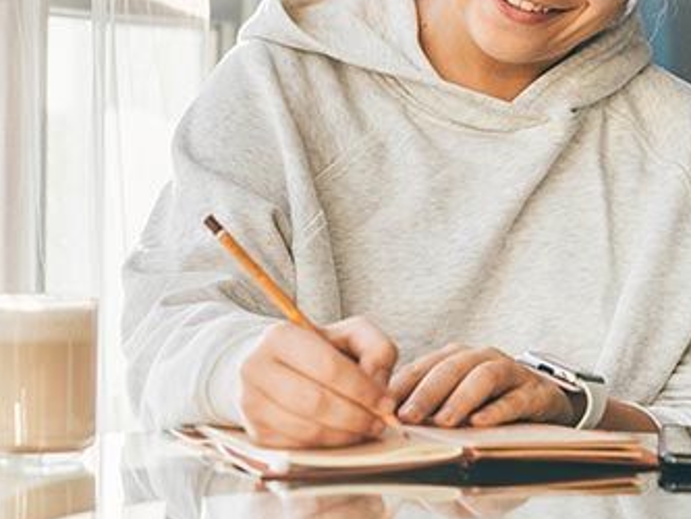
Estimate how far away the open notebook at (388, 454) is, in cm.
105.0
